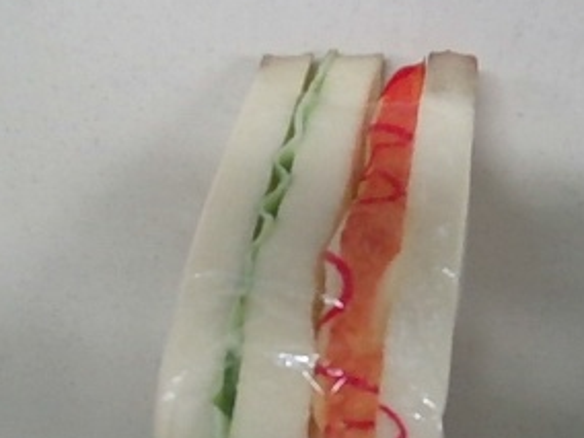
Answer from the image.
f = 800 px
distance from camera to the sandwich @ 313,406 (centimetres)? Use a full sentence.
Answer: Seen from the camera, the sandwich @ 313,406 lies at a depth of 12.0cm.
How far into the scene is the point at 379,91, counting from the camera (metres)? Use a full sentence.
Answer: The point at 379,91 appears at a camera distance of 0.177m.
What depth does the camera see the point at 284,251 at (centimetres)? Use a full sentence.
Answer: The point at 284,251 has a depth from the camera of 13.8cm.
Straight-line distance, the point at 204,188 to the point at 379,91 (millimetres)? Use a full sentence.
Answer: The segment joining the point at 204,188 and the point at 379,91 has a length of 51mm.
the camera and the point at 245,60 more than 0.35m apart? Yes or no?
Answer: no
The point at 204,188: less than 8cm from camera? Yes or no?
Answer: no
